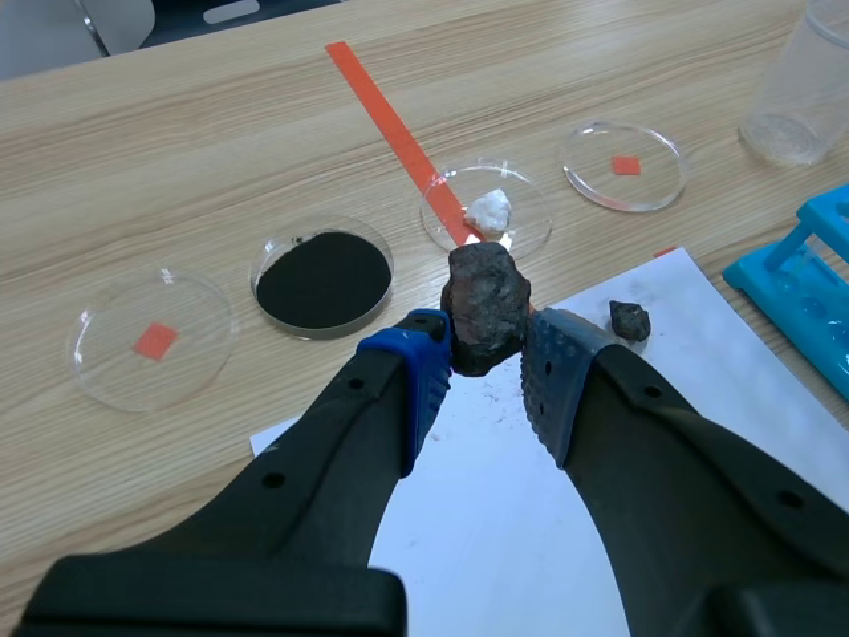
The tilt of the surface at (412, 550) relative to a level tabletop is 1°.
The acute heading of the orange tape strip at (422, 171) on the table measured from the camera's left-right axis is 64°.
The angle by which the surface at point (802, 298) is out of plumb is 85°.
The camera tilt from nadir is 32°.
